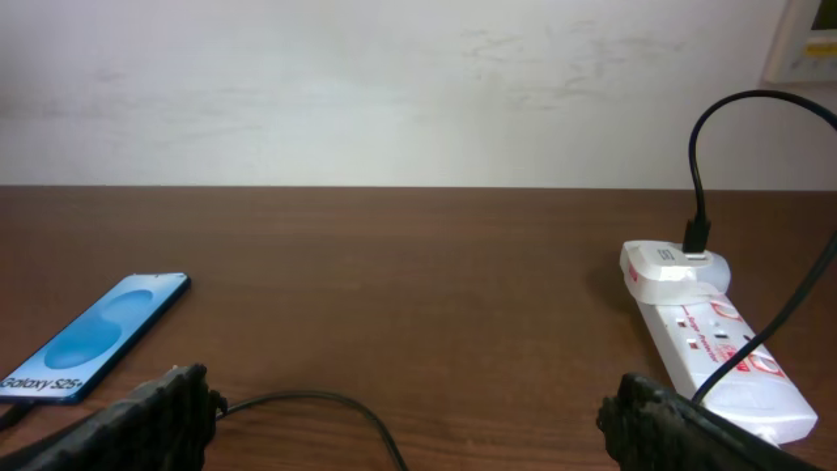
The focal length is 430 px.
fingertips—the white adapter at x=699, y=327 distance in mm? Reply in plain English.
Measured at the fingertips, my distance to the white adapter at x=699, y=327 is 301 mm.
Relative to my fingertips, how far to the side is the phone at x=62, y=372 in mm? Reply in plain English.
The lateral move that lines the hand up with the phone is 277 mm to the left.
The phone — depth in mm? Reply in plain English.
The range from the camera to the phone is 329 mm.
